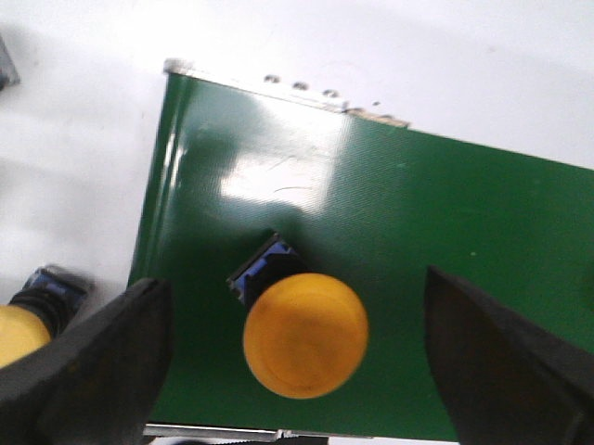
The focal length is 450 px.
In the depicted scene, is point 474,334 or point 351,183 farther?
point 351,183

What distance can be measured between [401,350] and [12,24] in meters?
0.256

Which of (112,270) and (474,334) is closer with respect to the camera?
(474,334)

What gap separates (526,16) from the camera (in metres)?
0.291

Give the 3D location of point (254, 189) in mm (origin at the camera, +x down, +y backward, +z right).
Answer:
(-5, -200, -19)

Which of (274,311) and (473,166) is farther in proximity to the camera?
(473,166)

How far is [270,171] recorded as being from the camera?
0.201 metres

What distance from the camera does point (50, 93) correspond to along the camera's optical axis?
0.793 feet

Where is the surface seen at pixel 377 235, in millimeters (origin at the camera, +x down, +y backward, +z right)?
(16, -214, 37)

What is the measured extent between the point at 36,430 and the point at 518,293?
0.226 metres

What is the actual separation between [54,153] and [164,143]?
0.300ft

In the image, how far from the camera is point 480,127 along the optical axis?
291 millimetres

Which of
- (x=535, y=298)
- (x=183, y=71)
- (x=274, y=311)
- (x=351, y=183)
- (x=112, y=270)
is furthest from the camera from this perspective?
(x=112, y=270)

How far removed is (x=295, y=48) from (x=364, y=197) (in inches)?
4.09

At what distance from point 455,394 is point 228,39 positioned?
0.214 meters

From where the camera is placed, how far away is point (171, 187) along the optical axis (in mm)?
193

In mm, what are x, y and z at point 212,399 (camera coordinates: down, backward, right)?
(89, -205, -38)

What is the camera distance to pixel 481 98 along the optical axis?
0.950 feet

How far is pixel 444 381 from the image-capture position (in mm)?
108

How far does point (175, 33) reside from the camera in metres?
0.248

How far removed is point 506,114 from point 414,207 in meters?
0.125

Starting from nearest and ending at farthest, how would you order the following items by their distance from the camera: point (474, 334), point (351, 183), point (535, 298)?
point (474, 334), point (351, 183), point (535, 298)

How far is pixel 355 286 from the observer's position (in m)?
0.215
